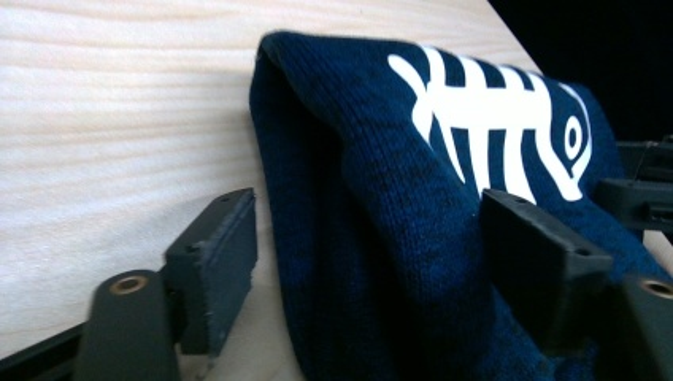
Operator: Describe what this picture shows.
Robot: A folded piece of navy knit fabric with a white fish-skeleton print lies on a light wood-grain surface, with black gripper fingers around it.
Operator: For this image, determine the depth of the garment at <357, 197>. [m] Roughly is fine.
Robot: 0.08
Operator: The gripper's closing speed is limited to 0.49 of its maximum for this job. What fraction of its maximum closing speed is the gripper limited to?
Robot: The gripper is limited to 0.49 of its maximum closing speed.
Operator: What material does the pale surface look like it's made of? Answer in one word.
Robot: Wood
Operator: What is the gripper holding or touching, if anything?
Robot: Dark blue fabric
